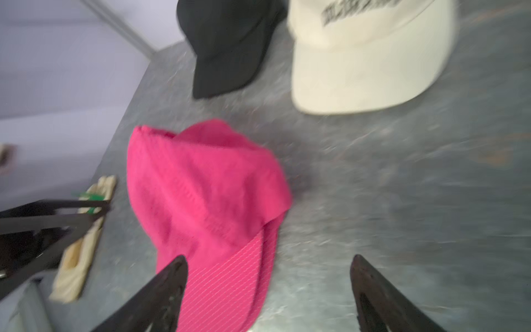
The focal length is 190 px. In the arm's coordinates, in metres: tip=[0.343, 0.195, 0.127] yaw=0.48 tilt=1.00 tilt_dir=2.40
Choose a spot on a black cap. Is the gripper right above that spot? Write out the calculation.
Black cap: at (227, 28)
Spot straight below the gripper: (322, 262)
Gap right in the image ≈ -0.101 m
Gap up in the image ≈ 0.329 m
Image right, in the arm's axes = (cos(yaw), sin(yaw)) = (cos(0.48), sin(0.48)) = (0.887, 0.462)
Image up, in the arm's axes = (-sin(yaw), cos(yaw)) = (-0.462, 0.887)
Move = gap right × image right + gap up × image up = -0.101 × (0.887, 0.462) + 0.329 × (-0.462, 0.887) = (-0.242, 0.245) m
Goal = tip + move = (0.343, 0.195) + (-0.242, 0.245) = (0.101, 0.440) m
Length of the move = √((-0.242)² + 0.245²) = 0.344 m
Lined up (within 0.02 m)? 0.344 ≥ 0.02, so no
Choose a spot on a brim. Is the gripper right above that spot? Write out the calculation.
Brim: at (367, 77)
Spot straight below the gripper: (322, 262)
Gap right in the image ≈ 0.078 m
Gap up in the image ≈ 0.176 m
Image right, in the arm's axes = (cos(yaw), sin(yaw)) = (cos(0.48), sin(0.48)) = (0.887, 0.462)
Image up, in the arm's axes = (-sin(yaw), cos(yaw)) = (-0.462, 0.887)
Move = gap right × image right + gap up × image up = 0.078 × (0.887, 0.462) + 0.176 × (-0.462, 0.887) = (-0.012, 0.192) m
Goal = tip + move = (0.343, 0.195) + (-0.012, 0.192) = (0.331, 0.387) m
Length of the move = √((-0.012)² + 0.192²) = 0.192 m
Lined up (within 0.02 m)? 0.192 ≥ 0.02, so no
